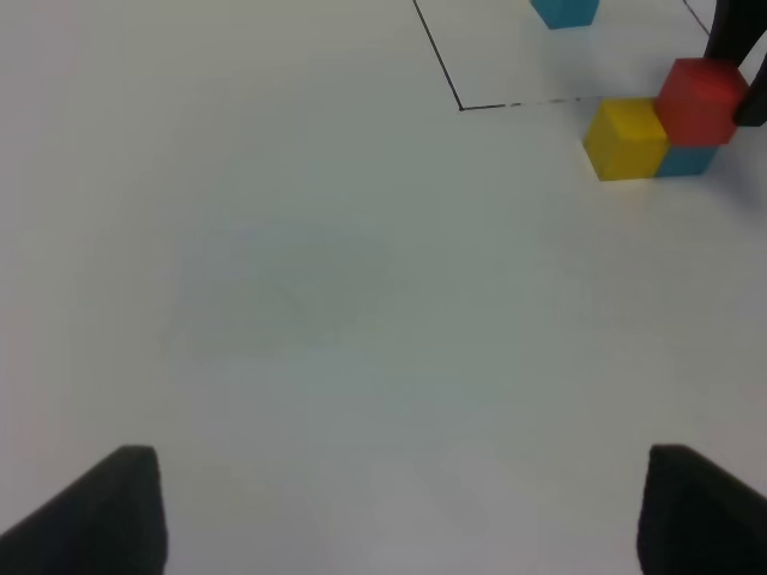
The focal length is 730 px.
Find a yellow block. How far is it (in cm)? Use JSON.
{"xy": [627, 140], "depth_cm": 48.0}
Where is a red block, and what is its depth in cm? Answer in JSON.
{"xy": [701, 92], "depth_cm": 45.3}
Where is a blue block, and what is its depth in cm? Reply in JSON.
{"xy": [683, 161], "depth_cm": 50.2}
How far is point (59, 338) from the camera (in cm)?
40.0
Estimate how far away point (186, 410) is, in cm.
38.0
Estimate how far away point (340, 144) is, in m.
0.504
